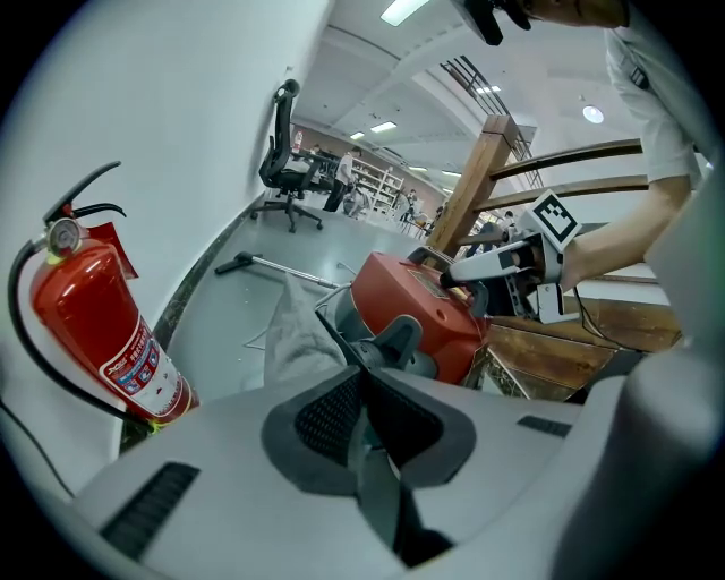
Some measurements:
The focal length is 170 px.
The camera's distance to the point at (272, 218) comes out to 141.6 cm.
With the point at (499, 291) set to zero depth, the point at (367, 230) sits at 214.9 cm.
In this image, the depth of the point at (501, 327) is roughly 72.6 cm.
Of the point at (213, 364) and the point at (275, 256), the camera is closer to the point at (213, 364).
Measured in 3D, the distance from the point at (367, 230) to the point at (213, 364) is 228.1 cm.
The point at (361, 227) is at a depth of 239.2 cm.
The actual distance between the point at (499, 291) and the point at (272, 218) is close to 170.6 cm.
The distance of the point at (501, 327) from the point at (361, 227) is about 210.4 cm.
